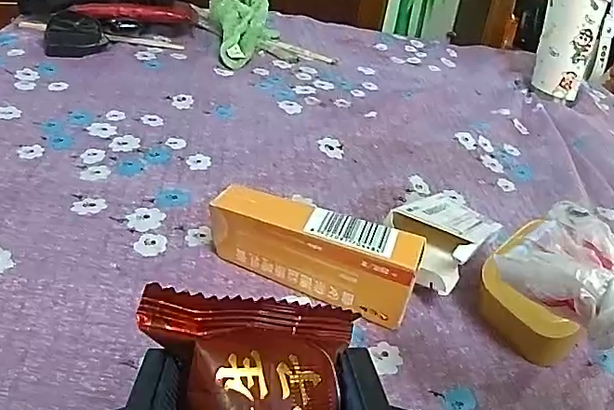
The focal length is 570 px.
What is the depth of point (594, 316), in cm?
14.7
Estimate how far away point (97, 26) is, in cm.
56.0
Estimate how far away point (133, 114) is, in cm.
44.8
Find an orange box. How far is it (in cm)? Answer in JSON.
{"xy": [336, 258], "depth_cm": 26.8}
